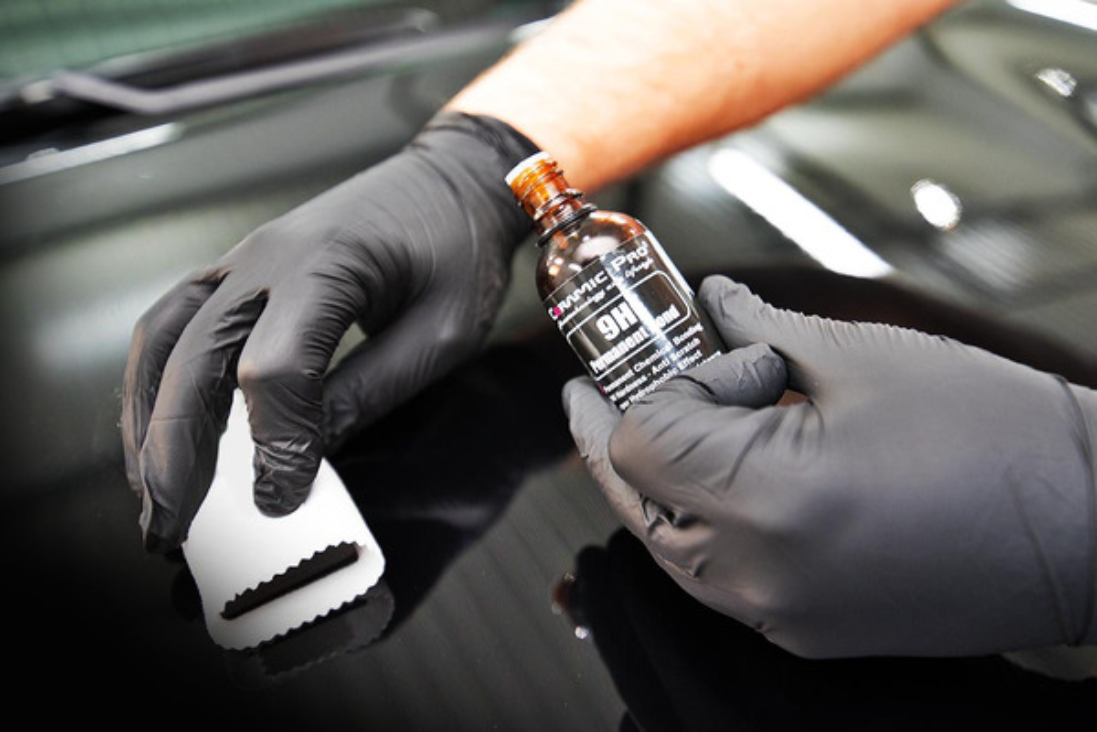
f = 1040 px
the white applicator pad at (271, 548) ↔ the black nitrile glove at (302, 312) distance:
7.2 cm.
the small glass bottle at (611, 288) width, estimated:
3.6 cm.
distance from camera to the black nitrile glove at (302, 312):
31.8 cm.
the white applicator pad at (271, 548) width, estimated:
5.8 cm.
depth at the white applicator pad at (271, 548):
29.7 cm.
